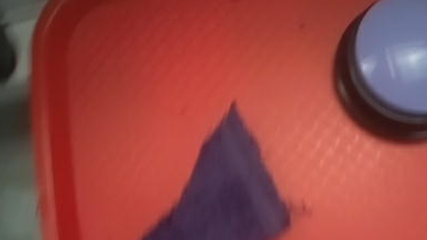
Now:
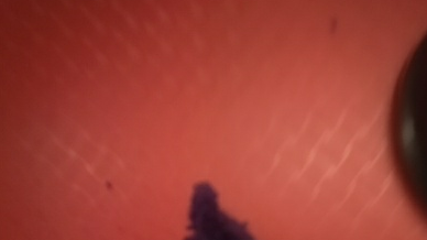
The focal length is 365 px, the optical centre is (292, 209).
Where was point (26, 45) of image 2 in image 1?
[135, 35]
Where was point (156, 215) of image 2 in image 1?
[211, 126]
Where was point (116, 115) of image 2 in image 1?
[188, 73]
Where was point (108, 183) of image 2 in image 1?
[184, 110]
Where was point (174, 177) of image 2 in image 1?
[220, 106]
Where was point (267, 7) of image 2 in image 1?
[271, 15]
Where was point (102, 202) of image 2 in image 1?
[180, 120]
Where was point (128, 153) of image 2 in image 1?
[195, 94]
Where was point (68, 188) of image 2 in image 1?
[161, 113]
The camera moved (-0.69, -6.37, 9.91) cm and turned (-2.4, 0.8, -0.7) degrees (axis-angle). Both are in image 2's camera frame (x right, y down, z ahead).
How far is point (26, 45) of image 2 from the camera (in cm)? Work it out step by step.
Match in image 1: (135, 35)
Lens distortion: too large to triangulate
Depth: about 12.5 cm
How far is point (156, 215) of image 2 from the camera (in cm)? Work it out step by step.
Match in image 1: (211, 126)
Lens distortion: small
Corrected for the turn = (211, 126) rotated by (2.4, -0.8, 0.7) degrees = (206, 108)
Parallax in y = 108 - 215 = -107 px
Pixels from centre = 108 - 209 = -101 px
Depth = (focal length * move down - pixels from centre * move ahead) / parallax = (365 * (-6.37) - (-101) * 9.91) / (-107) = (-2325.05 - (-1000.91)) / (-107) = -1324.14 / (-107) = 12.4 cm
